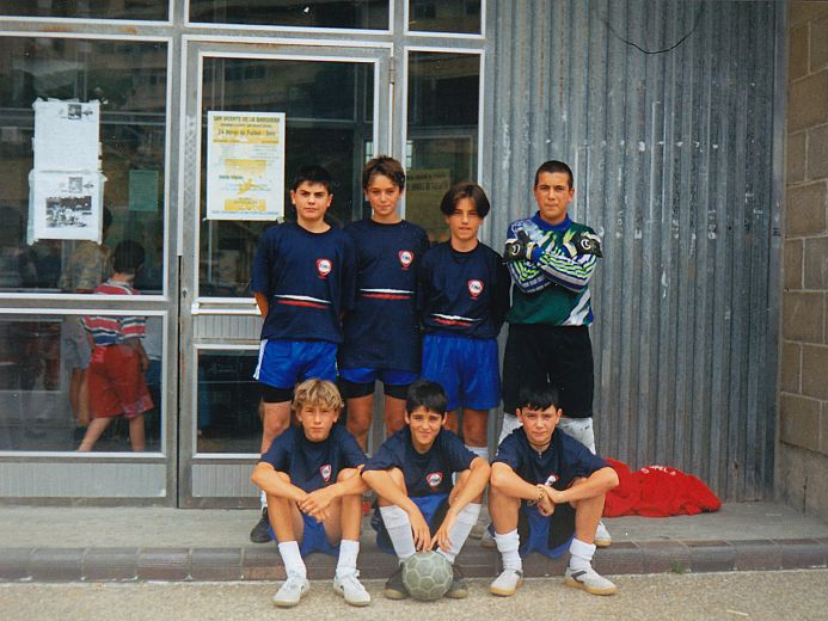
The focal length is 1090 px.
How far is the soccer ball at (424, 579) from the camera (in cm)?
519.5
